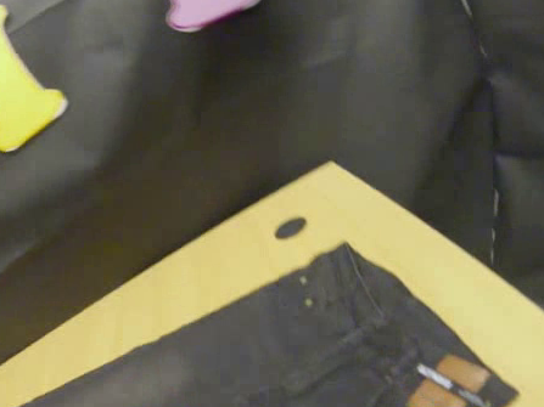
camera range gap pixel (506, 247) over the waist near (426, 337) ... 22.8 inches
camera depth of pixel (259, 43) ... 23.5 inches
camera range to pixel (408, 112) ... 27.0 inches
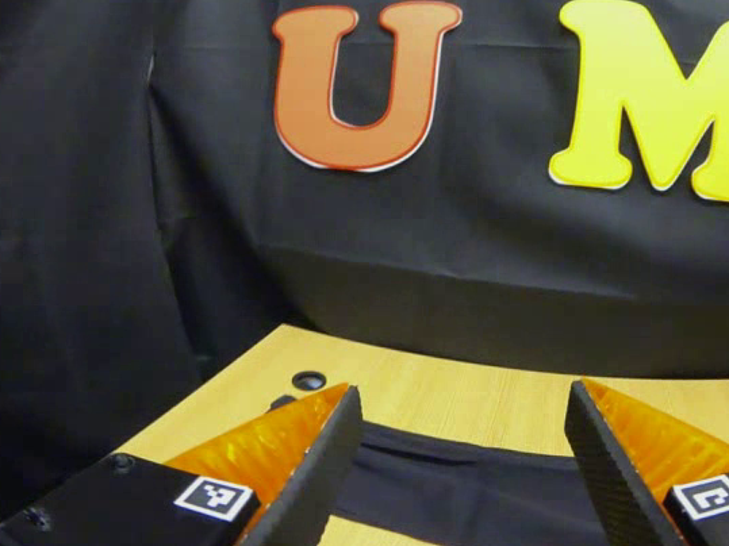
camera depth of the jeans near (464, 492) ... 16.2 inches
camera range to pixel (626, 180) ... 18.5 inches
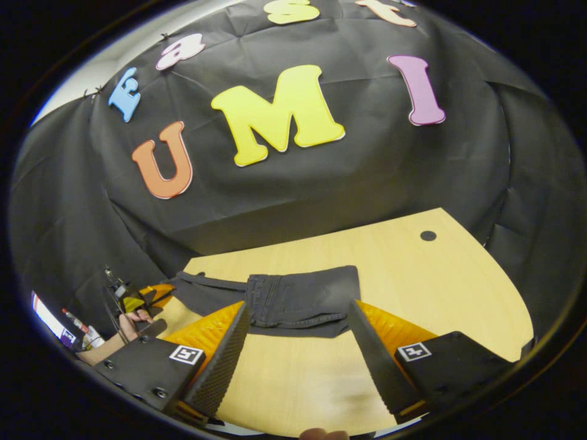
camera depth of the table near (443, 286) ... 13.4 inches
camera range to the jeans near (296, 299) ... 17.3 inches
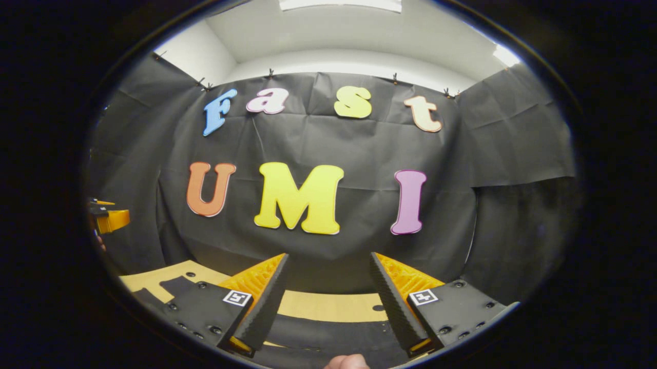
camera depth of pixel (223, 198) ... 24.5 inches
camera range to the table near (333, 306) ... 19.6 inches
